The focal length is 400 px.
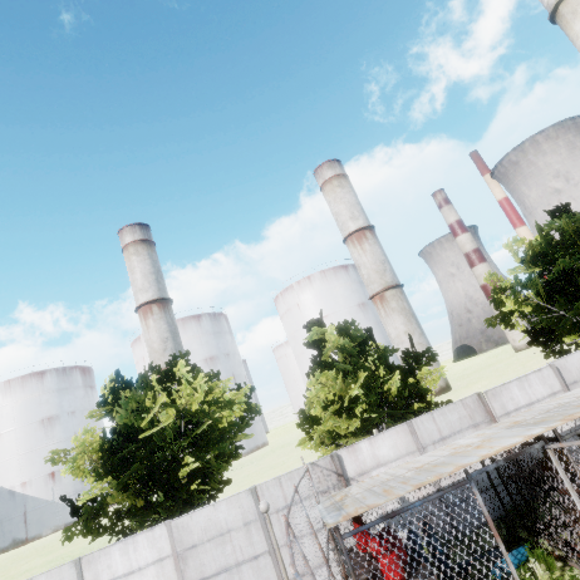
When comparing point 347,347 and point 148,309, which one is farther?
point 148,309

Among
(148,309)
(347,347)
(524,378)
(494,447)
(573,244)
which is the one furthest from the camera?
(148,309)

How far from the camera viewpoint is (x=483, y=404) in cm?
1495

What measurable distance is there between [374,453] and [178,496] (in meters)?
8.01

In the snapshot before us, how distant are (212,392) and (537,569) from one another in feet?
40.9

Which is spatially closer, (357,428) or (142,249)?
(357,428)

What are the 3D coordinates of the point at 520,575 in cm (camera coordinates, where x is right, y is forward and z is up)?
(533, 991, -658)

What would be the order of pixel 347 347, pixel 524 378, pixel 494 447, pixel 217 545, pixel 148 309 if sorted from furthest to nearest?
pixel 148 309 → pixel 347 347 → pixel 524 378 → pixel 217 545 → pixel 494 447

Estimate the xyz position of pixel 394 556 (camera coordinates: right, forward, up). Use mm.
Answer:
(2095, 8509, -5320)

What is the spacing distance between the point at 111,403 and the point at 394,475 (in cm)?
1361

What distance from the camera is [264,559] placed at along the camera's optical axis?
13.3 m

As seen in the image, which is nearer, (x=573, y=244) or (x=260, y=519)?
(x=260, y=519)

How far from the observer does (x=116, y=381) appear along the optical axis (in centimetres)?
1763

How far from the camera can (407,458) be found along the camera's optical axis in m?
14.3

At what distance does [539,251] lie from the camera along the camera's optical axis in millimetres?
20837

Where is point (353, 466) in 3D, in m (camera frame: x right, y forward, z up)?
(2.14, 14.19, -5.95)

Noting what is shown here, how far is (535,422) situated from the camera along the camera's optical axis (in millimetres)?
10453

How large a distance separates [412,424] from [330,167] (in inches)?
2395

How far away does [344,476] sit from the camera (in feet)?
46.2

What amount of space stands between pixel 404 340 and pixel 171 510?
165 feet

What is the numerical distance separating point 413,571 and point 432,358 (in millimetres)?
10055

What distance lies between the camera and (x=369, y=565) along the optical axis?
1013cm

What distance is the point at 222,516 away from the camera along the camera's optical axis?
13486 mm
